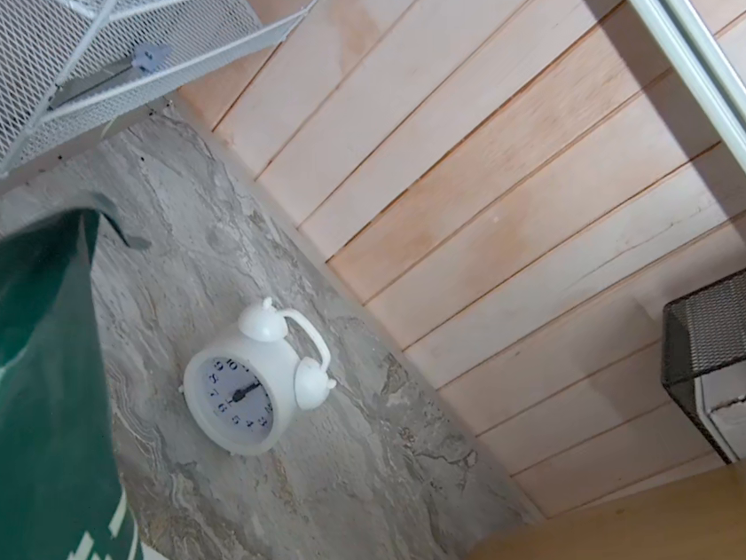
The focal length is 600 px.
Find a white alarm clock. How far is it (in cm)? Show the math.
Position in the image: (249, 382)
Edges: (220, 334), (293, 418)
Size in the image = √((293 - 220)² + (418 - 334)²) = 111 px
Actual size ≈ 7.6 cm
Depth = focal length · actual size / size in the image = 600 · 7.6 / 111 = 41.1 cm
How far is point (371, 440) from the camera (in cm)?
57.3
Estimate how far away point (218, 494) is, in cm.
44.3
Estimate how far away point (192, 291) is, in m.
0.512
